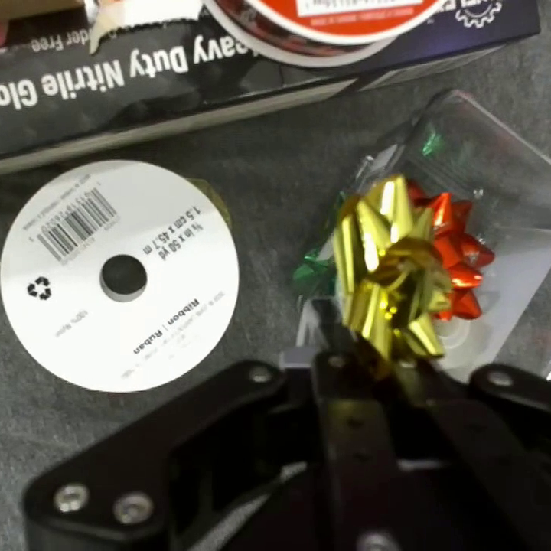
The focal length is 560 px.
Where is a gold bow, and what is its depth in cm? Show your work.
Pixel: (393, 278)
Edge pixels: (368, 190), (412, 361)
Span in pixels = sqrt((412 - 368)^2 + (361 - 190)^2) = 177 px
True span: about 4.4 cm
Depth = focal length * true span / span in pixels = 560 * 4.4 / 177 = 13.9 cm
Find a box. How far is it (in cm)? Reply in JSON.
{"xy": [16, 102], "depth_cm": 19.0}
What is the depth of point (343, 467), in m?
0.085
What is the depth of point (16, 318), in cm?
23.4
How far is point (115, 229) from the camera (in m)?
0.238
